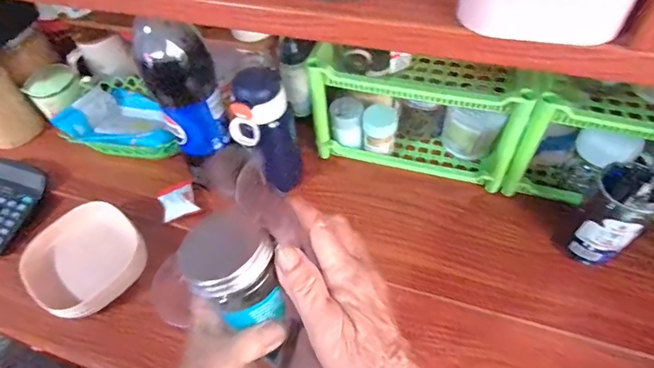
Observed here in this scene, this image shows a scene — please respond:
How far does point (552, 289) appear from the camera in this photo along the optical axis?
1.827 ft

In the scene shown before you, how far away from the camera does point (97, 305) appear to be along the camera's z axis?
1.779 feet

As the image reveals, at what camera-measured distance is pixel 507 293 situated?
1.853 ft

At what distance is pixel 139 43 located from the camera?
47.8 centimetres

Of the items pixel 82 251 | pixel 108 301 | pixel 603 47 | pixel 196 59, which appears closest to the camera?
pixel 603 47

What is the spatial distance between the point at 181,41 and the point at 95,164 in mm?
342

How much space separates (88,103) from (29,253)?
0.859 ft

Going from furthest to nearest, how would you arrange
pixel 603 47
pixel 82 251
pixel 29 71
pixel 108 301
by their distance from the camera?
pixel 29 71
pixel 82 251
pixel 108 301
pixel 603 47

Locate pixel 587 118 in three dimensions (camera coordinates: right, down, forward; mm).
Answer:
(293, -73, 473)

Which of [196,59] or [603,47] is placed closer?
[603,47]

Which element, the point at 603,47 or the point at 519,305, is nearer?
the point at 603,47

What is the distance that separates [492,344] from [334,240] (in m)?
0.392

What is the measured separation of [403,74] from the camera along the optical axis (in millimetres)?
571

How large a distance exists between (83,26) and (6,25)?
0.368 ft

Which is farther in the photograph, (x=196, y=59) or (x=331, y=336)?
(x=196, y=59)

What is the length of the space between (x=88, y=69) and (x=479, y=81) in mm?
692

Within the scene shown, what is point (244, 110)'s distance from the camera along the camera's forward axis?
50.9 centimetres

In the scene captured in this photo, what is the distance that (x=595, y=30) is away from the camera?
0.724 ft

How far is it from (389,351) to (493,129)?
43.1cm

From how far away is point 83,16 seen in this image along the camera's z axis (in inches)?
28.94

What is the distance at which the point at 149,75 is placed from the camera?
0.510 metres

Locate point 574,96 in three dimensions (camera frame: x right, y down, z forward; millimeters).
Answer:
(313, -111, 533)

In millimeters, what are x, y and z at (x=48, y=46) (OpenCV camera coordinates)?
(-489, -241, 740)
